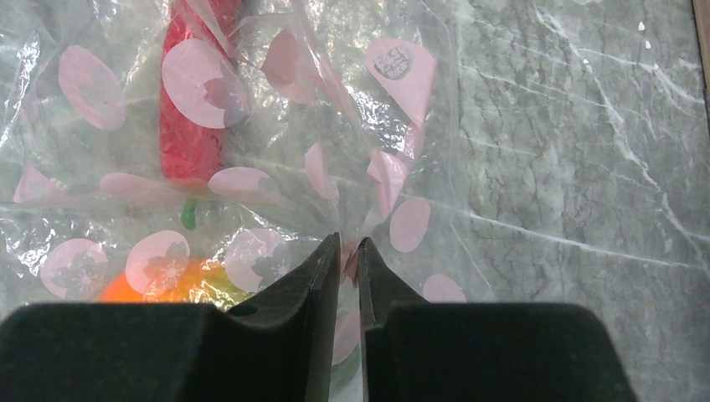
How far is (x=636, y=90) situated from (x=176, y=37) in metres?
0.239

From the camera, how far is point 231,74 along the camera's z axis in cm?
16.4

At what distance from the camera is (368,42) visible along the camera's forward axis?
182 mm

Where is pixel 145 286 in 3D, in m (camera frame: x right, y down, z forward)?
(-0.102, 0.041, 0.170)

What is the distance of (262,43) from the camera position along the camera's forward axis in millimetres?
173

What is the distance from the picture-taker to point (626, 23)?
19.5 cm

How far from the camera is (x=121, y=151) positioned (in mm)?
179

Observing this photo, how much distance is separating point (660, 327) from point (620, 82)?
162 mm

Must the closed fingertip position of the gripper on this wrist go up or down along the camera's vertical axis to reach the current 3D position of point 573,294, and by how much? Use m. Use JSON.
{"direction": "down", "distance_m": 0.040}

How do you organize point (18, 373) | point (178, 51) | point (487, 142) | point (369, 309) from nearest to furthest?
point (18, 373)
point (369, 309)
point (178, 51)
point (487, 142)

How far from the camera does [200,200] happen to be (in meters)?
0.177

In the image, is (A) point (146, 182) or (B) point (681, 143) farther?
(B) point (681, 143)

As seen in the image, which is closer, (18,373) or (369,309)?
(18,373)

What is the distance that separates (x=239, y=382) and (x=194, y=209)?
15.4 centimetres

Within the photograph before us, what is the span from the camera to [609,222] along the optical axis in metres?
0.217

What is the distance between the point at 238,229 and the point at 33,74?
4.70 inches

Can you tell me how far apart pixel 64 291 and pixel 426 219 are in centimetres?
19.0

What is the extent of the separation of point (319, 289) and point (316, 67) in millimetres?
125

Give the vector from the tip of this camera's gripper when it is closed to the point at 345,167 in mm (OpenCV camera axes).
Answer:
(-2, -34, 34)

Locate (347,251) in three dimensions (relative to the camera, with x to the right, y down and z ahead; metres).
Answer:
(-0.006, 0.025, 0.173)

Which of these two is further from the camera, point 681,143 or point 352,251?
point 681,143

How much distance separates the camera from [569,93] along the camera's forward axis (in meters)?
0.199

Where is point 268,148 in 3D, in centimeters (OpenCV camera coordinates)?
(-4.7, -2.6, 18.5)

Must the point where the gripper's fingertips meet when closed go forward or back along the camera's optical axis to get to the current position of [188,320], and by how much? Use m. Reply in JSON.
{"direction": "back", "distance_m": 0.117}

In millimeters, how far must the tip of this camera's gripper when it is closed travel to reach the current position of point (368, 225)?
35

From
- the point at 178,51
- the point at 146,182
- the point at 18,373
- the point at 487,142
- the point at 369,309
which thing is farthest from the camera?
the point at 487,142

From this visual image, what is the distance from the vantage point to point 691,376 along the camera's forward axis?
0.247 m
